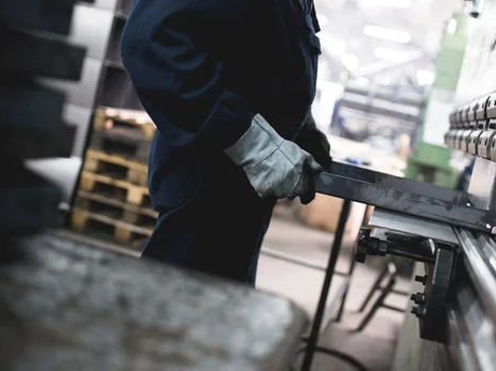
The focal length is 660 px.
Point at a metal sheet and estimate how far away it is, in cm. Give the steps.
Pixel: (401, 195)
Endpoints: (317, 175), (487, 218)
Size in the image = √((487 − 317)² + (218 − 175)²) = 175 px
Actual size ≈ 35.5 cm
Distance = focal length × actual size / size in the image = 660 × 35.5 / 175 = 133.9 cm
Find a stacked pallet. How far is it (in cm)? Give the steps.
Pixel: (116, 180)
Endpoints: (112, 241), (121, 110)
Size in the image = √((121 − 112)² + (241 − 110)²) = 131 px
Actual size ≈ 68.9 cm
Distance = focal length × actual size / size in the image = 660 × 68.9 / 131 = 347.1 cm
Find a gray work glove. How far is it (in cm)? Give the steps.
Pixel: (274, 163)
Endpoints: (241, 137), (313, 195)
Size in the image = √((313 − 241)² + (195 − 137)²) = 92 px
Actual size ≈ 19.1 cm
Distance = focal length × actual size / size in the image = 660 × 19.1 / 92 = 137.0 cm
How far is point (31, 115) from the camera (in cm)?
76.6
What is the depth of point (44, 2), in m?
0.773
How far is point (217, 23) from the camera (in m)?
1.351
